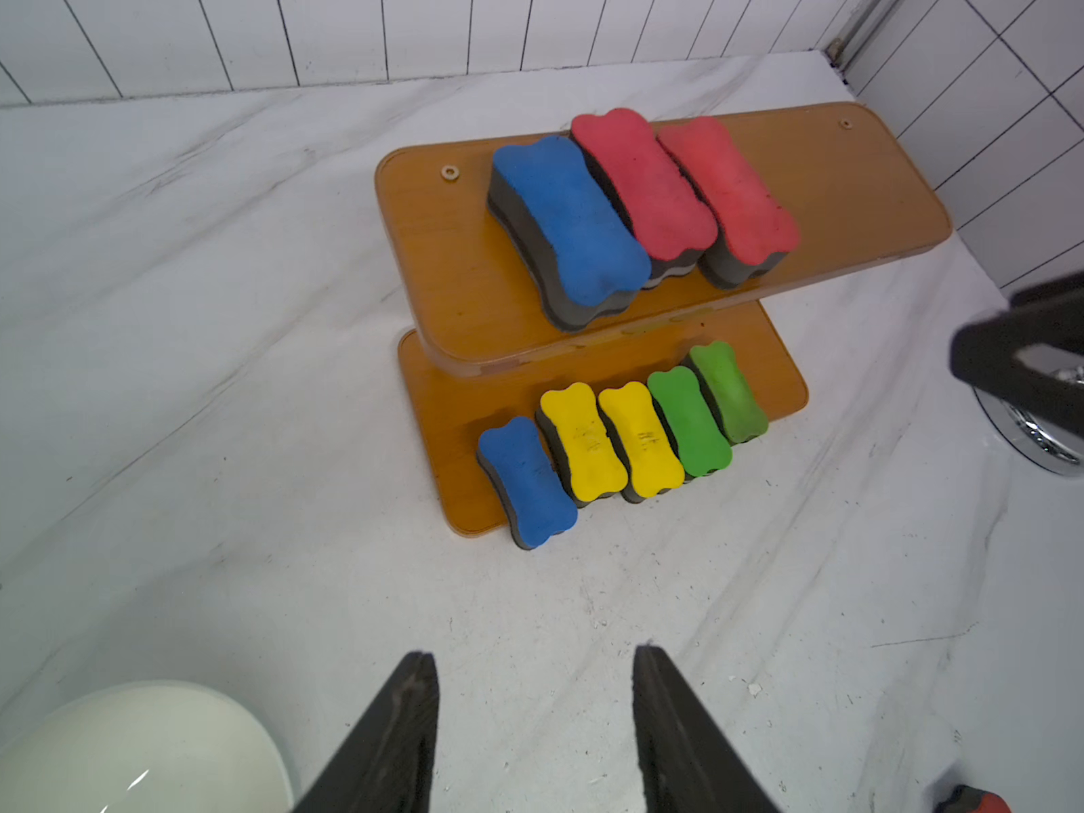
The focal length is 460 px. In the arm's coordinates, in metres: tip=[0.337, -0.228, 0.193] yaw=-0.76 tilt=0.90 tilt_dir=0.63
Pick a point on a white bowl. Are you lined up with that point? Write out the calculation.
White bowl: pixel (150, 746)
Spot straight below the gripper: (450, 638)
Offset right in the image ≈ -0.138 m
Offset up in the image ≈ -0.042 m
Image right, in the arm's axes = (cos(yaw), sin(yaw)) = (cos(-0.76), sin(-0.76)) = (0.725, -0.689)
Image up, in the arm's axes = (-sin(yaw), cos(yaw)) = (0.689, 0.725)
Move = offset right × image right + offset up × image up = -0.138 × (0.725, -0.689) + (-0.042) × (0.689, 0.725) = (-0.129, 0.065) m
Target = tip + move = (0.337, -0.228) + (-0.129, 0.065) = (0.208, -0.163) m
Length of the move = √((-0.129)² + 0.065²) = 0.144 m
Lined up (within 0.02 m)? 0.144 ≥ 0.02, so no
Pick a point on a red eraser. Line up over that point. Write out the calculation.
Red eraser: pixel (669, 218)
Spot straight below the gripper: (450, 638)
Offset right in the image ≈ 0.060 m
Offset up in the image ≈ 0.141 m
Image right, in the arm's axes = (cos(yaw), sin(yaw)) = (cos(-0.76), sin(-0.76)) = (0.725, -0.689)
Image up, in the arm's axes = (-sin(yaw), cos(yaw)) = (0.689, 0.725)
Move = offset right × image right + offset up × image up = 0.060 × (0.725, -0.689) + 0.141 × (0.689, 0.725) = (0.141, 0.061) m
Target = tip + move = (0.337, -0.228) + (0.141, 0.061) = (0.478, -0.167) m
Length of the move = √(0.141² + 0.061²) = 0.154 m
Already lined up (within 0.02 m)? 0.154 ≥ 0.02, so no
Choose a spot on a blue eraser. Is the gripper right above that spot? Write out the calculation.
Blue eraser: pixel (511, 452)
Spot straight below the gripper: (450, 638)
Offset right in the image ≈ 0.026 m
Offset up in the image ≈ 0.093 m
Image right, in the arm's axes = (cos(yaw), sin(yaw)) = (cos(-0.76), sin(-0.76)) = (0.725, -0.689)
Image up, in the arm's axes = (-sin(yaw), cos(yaw)) = (0.689, 0.725)
Move = offset right × image right + offset up × image up = 0.026 × (0.725, -0.689) + 0.093 × (0.689, 0.725) = (0.083, 0.050) m
Target = tip + move = (0.337, -0.228) + (0.083, 0.050) = (0.420, -0.178) m
Length of the move = √(0.083² + 0.050²) = 0.097 m
Lined up (within 0.02 m)? 0.097 ≥ 0.02, so no
